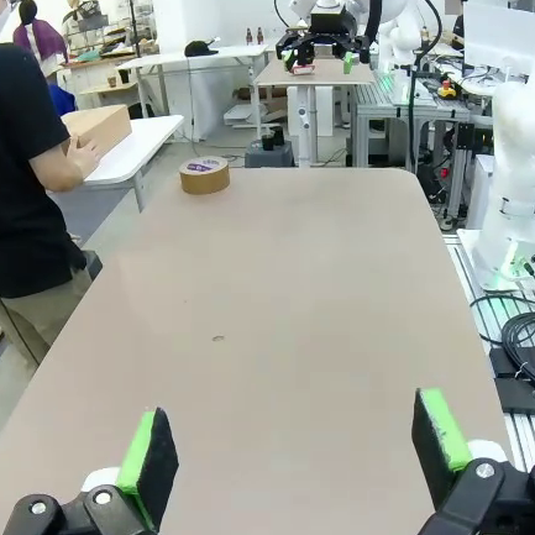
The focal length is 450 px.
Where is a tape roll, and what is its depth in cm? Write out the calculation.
Position in the image: (205, 174)
Opposite edges: (180, 179), (228, 172)
Size in pixels = sqrt((228 - 180)^2 + (179 - 172)^2) = 49 px
Real size ≈ 10.7 cm
Distance from the camera = focal length * real size / size in pixels = 450 * 10.7 / 49 = 98.3 cm
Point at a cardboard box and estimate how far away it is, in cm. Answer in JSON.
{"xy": [104, 125], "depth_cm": 130.5}
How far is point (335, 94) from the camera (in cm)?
393.6
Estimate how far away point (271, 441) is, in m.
0.459
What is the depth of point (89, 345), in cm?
60.4
